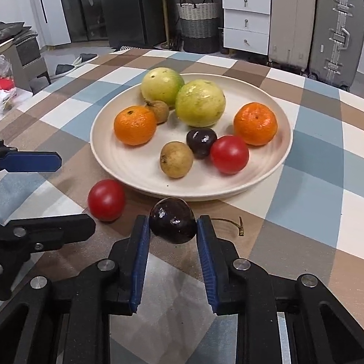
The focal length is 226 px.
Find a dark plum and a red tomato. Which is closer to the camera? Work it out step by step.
Dark plum: at (173, 221), depth: about 12.1 cm
Red tomato: at (106, 199), depth: about 17.2 cm
Comparison: 12.1 < 17.2
Closer to the camera: dark plum
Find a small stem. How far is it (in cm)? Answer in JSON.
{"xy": [241, 231], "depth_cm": 17.0}
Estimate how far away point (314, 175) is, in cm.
19.9
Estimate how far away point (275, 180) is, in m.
0.202
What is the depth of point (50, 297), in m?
0.060
